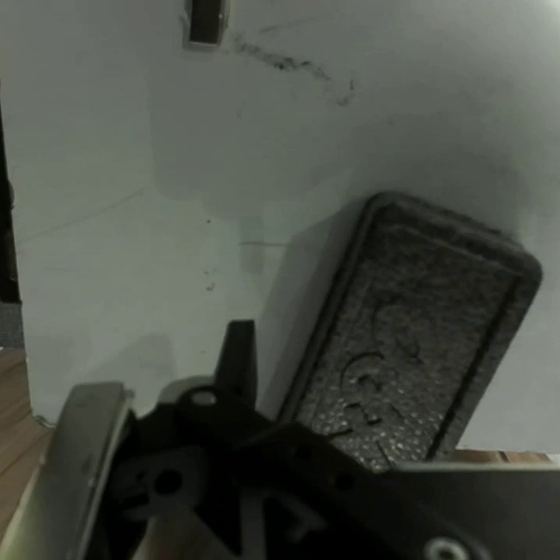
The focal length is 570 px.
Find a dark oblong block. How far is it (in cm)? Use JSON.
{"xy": [413, 327], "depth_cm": 17.8}
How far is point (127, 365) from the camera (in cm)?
20.9
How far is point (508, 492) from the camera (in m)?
0.091
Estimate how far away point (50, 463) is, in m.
0.093
